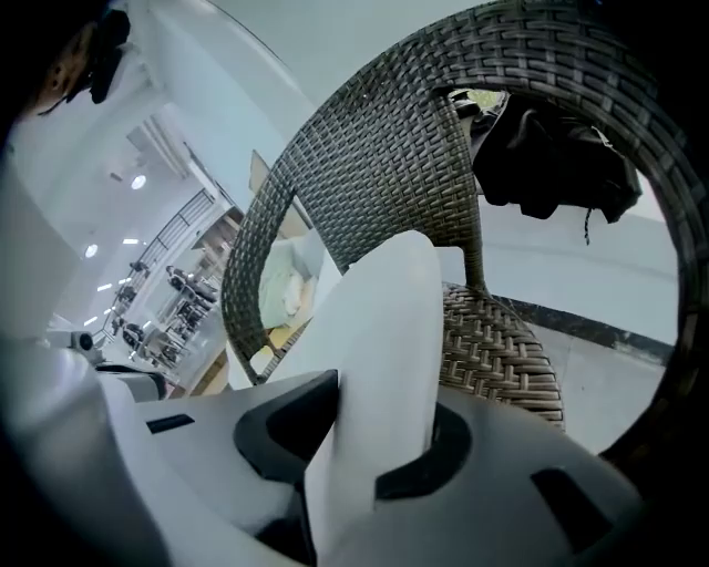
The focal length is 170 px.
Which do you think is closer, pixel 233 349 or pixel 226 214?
pixel 233 349

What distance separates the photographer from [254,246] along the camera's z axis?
0.313m

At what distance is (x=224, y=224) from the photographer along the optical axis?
4.691ft

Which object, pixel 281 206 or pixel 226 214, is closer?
pixel 281 206

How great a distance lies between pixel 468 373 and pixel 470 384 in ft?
0.035

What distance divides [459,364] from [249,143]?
120.7 cm

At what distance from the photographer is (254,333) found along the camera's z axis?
313 mm

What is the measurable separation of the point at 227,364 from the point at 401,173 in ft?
5.133

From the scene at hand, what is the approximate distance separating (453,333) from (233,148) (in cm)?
157.0

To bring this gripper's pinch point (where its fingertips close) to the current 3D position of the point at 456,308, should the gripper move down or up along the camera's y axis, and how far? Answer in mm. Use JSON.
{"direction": "up", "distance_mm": 25}

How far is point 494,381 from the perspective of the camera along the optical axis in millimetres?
110

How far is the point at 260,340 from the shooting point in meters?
0.317

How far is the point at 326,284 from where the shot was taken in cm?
61.2

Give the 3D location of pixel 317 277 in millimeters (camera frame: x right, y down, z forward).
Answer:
(-181, -43, 814)

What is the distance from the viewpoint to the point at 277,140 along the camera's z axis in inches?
19.86

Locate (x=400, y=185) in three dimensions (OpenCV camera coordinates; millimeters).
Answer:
(59, -128, 189)

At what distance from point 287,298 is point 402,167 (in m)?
0.617

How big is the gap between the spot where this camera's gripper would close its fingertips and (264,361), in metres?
0.300

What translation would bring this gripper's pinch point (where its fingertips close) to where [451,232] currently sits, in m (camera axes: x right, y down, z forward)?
(0.123, -0.117, 0.070)

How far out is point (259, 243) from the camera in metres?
0.314

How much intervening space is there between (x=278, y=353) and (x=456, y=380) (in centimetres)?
32.6

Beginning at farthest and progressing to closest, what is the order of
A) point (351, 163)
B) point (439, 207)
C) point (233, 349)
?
point (233, 349) → point (351, 163) → point (439, 207)

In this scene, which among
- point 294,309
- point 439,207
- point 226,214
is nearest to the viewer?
point 439,207

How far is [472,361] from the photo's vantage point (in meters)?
0.135

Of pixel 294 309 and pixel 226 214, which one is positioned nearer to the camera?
pixel 294 309

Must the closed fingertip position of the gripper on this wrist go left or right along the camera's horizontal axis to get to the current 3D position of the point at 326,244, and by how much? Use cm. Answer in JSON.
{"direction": "left", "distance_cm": 4.8}

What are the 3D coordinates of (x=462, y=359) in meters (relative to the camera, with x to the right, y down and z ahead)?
(0.109, 0.074, 0.143)
